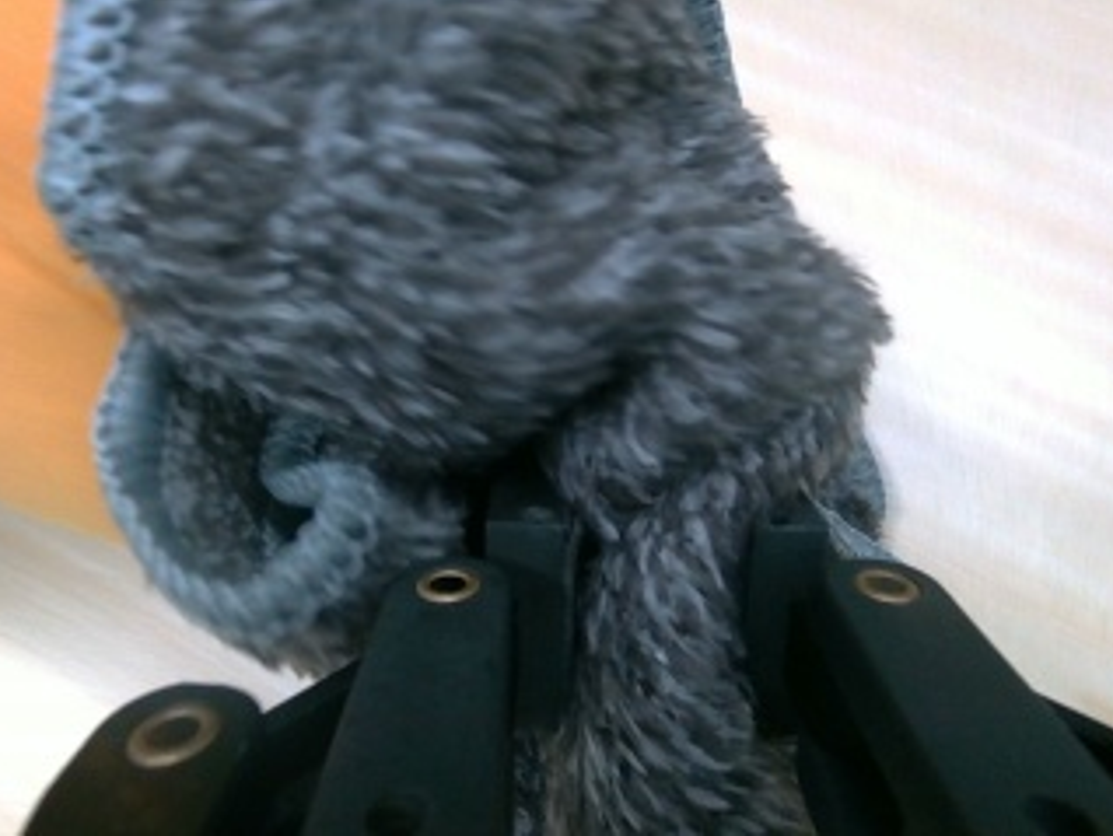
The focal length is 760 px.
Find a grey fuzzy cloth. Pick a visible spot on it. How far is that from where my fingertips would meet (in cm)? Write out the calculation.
Where the fingertips would meet: pixel (618, 460), depth ≈ 11.2 cm
Grey fuzzy cloth: pixel (421, 208), depth ≈ 6.8 cm
Ahead = object depth - fingertip depth = 6.8 - 11.2 = -4.4 cm
Right of the fingertips ≈ -2.1 cm
Down from the fingertips ≈ -2.5 cm
Distance = sqrt(ahead^2 + right^2 + down^2) = sqrt((-4.4)^2 + (-2.1)^2 + (-2.5)^2) = 5.5 cm
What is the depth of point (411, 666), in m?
0.061
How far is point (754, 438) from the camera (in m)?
0.078
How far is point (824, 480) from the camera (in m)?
0.085
